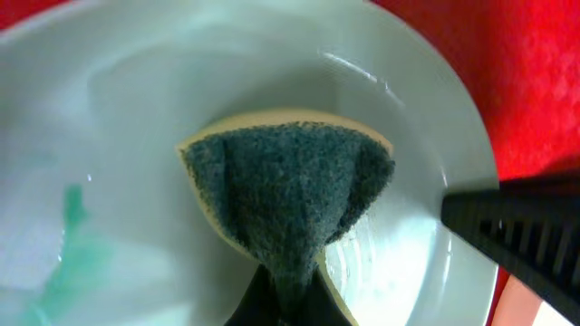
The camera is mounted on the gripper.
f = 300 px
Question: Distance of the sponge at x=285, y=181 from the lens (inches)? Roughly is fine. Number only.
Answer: 3

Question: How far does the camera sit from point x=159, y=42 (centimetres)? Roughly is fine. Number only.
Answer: 8

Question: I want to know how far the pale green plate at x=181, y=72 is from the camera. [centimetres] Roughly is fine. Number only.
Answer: 9

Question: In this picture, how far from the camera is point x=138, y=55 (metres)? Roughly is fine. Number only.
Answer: 0.08

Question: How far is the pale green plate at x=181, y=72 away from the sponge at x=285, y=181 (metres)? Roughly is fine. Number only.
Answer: 0.04

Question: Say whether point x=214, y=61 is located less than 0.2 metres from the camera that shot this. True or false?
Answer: true

